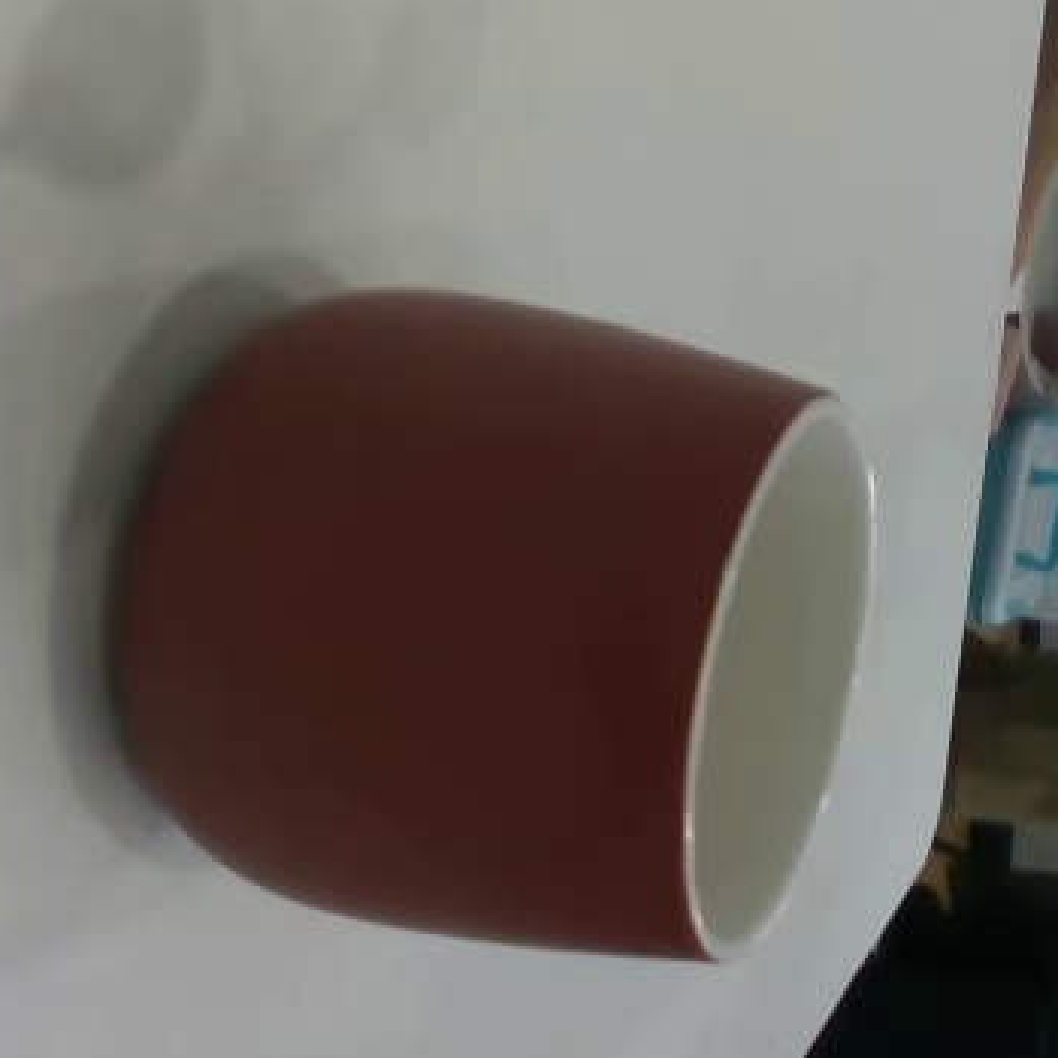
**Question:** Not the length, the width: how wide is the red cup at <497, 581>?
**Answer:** 111 millimeters

